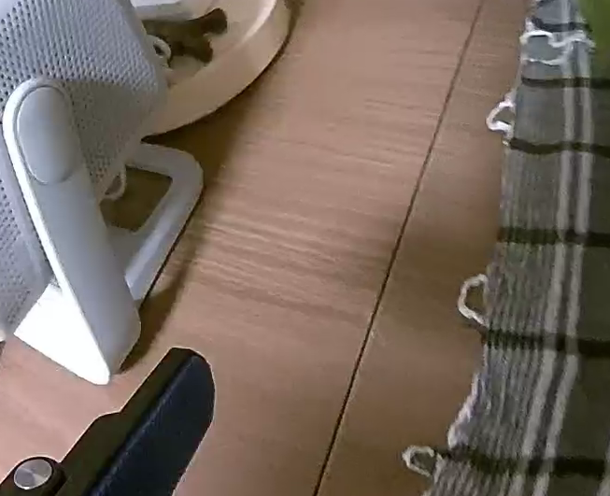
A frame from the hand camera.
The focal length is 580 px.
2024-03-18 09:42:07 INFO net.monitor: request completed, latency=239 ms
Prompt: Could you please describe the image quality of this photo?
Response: The photo is somewhat soft and grainy, though the main objects are still easy to make out.

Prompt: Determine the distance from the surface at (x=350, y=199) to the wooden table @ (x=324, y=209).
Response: 1.5 centimetres

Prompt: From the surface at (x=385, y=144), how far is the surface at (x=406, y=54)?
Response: 7.6 centimetres

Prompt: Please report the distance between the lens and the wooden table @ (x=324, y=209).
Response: 29.7 centimetres

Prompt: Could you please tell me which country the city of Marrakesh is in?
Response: Morocco

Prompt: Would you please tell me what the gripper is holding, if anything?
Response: Nothing that can be seen

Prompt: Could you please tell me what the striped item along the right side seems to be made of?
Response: Woven or knitted fabric

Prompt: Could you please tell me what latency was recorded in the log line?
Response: 239 ms

